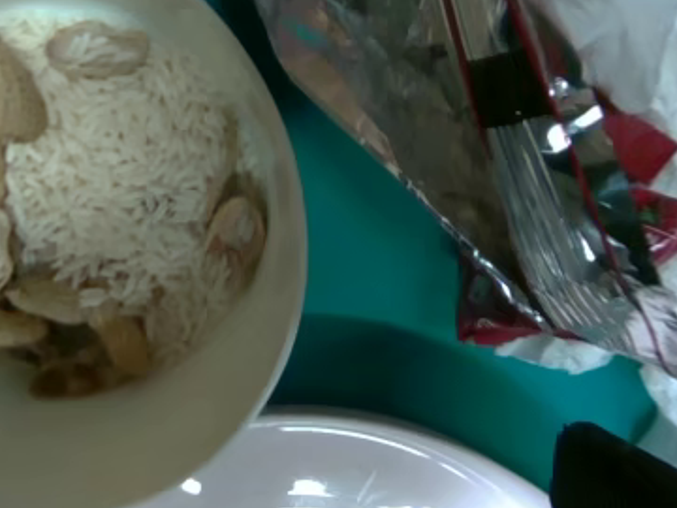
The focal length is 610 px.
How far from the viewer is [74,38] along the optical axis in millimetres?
130

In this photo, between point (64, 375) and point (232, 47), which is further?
point (64, 375)

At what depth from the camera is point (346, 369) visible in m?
0.17

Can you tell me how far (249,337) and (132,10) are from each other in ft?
0.24

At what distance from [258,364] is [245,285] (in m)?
0.03

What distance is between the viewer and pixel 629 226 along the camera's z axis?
0.09m

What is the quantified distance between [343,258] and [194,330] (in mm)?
41

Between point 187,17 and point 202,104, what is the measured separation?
0.03 metres

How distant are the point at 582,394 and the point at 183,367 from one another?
0.10 metres

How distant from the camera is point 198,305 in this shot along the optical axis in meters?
0.15

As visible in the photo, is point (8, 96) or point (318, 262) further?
point (318, 262)

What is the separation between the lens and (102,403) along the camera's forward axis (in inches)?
5.72

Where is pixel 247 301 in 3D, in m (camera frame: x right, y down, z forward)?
(-0.022, 0.011, 0.144)

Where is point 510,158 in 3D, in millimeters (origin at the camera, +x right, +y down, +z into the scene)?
(25, -14, 92)

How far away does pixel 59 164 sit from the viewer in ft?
0.45

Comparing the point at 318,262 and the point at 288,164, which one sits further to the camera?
the point at 318,262

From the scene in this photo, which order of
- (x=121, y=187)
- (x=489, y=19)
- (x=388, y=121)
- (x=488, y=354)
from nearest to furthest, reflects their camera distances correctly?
1. (x=489, y=19)
2. (x=388, y=121)
3. (x=121, y=187)
4. (x=488, y=354)

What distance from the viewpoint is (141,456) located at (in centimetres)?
12.5

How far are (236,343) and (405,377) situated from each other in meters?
0.05

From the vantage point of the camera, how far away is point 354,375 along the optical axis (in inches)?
6.54

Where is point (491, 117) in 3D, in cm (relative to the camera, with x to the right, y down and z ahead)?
(2.1, -1.9, 8.9)

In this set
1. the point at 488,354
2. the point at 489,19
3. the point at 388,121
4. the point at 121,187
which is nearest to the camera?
the point at 489,19

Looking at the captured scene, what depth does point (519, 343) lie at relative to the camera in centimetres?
14.8
